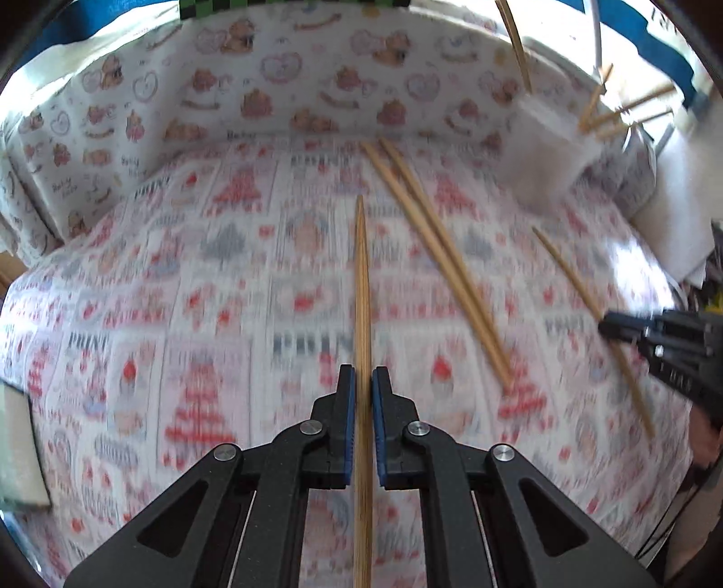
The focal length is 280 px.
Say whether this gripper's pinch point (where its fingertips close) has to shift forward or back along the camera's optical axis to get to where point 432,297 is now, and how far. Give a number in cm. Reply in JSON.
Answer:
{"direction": "forward", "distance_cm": 3.3}

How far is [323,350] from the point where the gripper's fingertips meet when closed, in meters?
0.02

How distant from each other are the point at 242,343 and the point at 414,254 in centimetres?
11.9

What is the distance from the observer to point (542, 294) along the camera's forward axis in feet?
0.59

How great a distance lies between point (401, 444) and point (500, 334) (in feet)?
0.37

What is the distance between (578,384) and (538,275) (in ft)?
0.30

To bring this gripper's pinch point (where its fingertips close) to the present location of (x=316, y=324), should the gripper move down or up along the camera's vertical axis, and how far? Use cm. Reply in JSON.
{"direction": "up", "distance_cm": 2.3}

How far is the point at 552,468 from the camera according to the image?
0.380ft

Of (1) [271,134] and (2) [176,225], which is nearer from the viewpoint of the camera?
(2) [176,225]

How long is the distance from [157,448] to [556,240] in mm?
343

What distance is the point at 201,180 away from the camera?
7.64 inches

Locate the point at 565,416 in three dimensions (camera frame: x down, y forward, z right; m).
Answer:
(0.074, 0.133, 0.134)

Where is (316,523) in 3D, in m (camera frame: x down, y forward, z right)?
(0.102, 0.097, -0.020)

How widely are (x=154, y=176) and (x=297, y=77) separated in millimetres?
171

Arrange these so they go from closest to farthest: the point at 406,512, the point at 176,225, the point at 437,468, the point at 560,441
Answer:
the point at 437,468, the point at 406,512, the point at 560,441, the point at 176,225

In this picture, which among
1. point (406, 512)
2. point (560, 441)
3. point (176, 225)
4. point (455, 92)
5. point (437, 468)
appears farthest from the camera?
point (455, 92)

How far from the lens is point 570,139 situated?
15.1 centimetres

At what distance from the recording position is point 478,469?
63 millimetres

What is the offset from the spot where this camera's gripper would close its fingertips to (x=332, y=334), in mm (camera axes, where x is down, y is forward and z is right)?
(-18, 14, -14)

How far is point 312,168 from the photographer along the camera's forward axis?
212mm

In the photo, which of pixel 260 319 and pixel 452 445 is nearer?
pixel 452 445

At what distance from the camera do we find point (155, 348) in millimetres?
125

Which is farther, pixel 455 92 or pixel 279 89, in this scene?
pixel 455 92

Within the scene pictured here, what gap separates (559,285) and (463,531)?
21.5 cm

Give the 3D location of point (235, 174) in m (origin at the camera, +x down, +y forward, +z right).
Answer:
(-0.108, 0.200, -0.105)

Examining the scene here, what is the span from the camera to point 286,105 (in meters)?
0.20

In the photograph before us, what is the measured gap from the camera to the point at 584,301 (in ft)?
0.60
